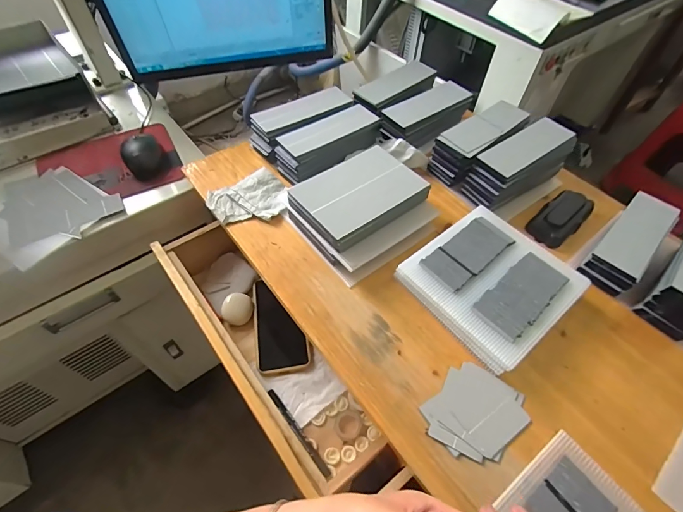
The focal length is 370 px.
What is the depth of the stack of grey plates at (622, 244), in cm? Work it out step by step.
Edge pixels: (666, 203), (602, 290)
Actual size across the line of sight ≈ 13.9 cm
Apparent size = √((666 - 602)² + (290 - 203)²) = 108 px
Distance from the camera = focal length × actual size / apparent size = 370 × 13.9 / 108 = 47.6 cm
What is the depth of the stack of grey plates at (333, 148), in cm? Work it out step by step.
Edge pixels: (275, 164), (380, 121)
Actual size across the line of sight ≈ 17.3 cm
Apparent size = √((380 - 275)² + (164 - 121)²) = 113 px
Distance from the camera = focal length × actual size / apparent size = 370 × 17.3 / 113 = 56.6 cm
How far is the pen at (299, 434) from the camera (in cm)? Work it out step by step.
Edge pixels: (270, 389), (330, 478)
Actual size across the line of sight ≈ 14.4 cm
Apparent size = √((330 - 270)² + (478 - 389)²) = 107 px
Distance from the camera = focal length × actual size / apparent size = 370 × 14.4 / 107 = 49.8 cm
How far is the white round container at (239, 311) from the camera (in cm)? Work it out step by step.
Edge pixels: (237, 292), (237, 326)
Actual size across the line of sight ≈ 5.5 cm
Apparent size = 326 - 292 = 34 px
Distance from the camera = focal length × actual size / apparent size = 370 × 5.5 / 34 = 59.9 cm
